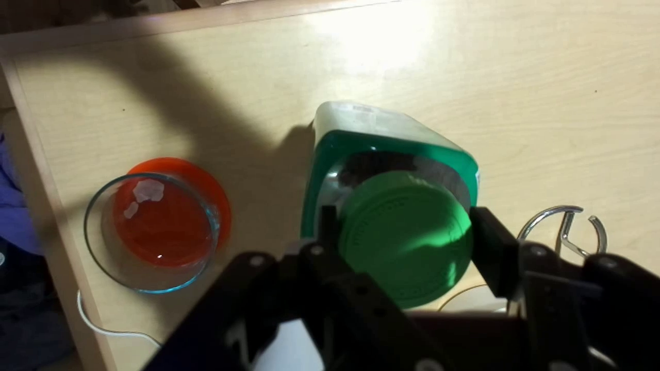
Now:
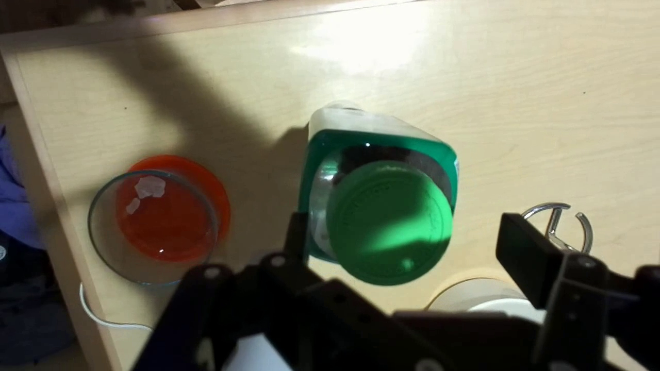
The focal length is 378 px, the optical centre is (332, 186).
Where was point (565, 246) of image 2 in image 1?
[578, 250]
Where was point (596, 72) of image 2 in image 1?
[608, 70]
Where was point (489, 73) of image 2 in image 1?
[496, 71]
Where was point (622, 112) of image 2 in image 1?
[635, 111]
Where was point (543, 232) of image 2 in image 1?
[554, 235]
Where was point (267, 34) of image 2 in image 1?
[268, 33]
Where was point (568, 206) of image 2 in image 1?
[581, 209]
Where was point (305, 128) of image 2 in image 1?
[309, 128]
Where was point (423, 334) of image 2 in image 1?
on the gripper
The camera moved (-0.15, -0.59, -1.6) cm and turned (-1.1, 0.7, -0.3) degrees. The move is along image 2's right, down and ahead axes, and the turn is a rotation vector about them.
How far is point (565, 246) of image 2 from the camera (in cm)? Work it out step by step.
Match in image 1: (578, 250)
Lens distortion: small
Without the rotation = (578, 250) rotated by (1.1, -0.7, 0.3) degrees = (570, 243)
Parallax in x = 570 − 565 = 5 px, too small to triangulate
Depth by eye ≈ 57.0 cm
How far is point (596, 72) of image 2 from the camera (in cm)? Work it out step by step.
Match in image 1: (608, 70)
Lens distortion: small
Without the rotation = (608, 70) rotated by (1.1, -0.7, 0.3) degrees = (603, 65)
Parallax in x = 603 − 596 = 7 px, too small to triangulate
Depth by eye ≈ 52.1 cm
